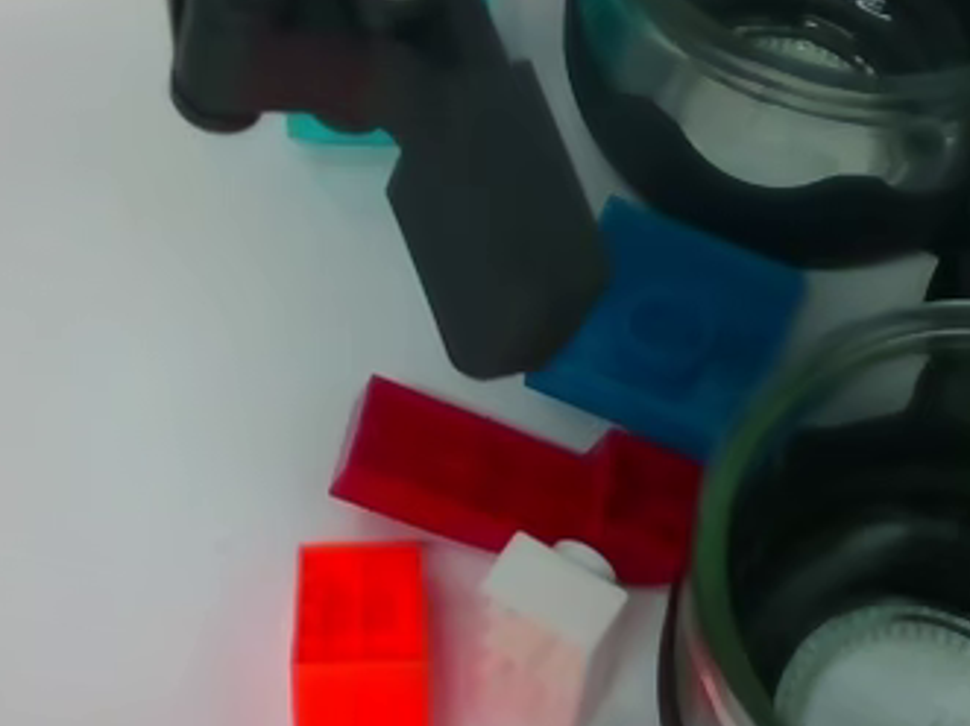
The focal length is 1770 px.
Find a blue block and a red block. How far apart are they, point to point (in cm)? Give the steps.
Blue block: at (690, 326), depth ≈ 25.9 cm
Red block: at (358, 668), depth ≈ 21.7 cm
Difference across the image ≈ 6.1 cm
Depth difference = 25.9 - 21.7 = 4.2 cm
Total distance = √(difference across the image² + depth difference²) = √(6.1² + 4.2²) = 7.4 cm
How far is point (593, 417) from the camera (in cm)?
25.9
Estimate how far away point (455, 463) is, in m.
0.243
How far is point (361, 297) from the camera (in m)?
0.266
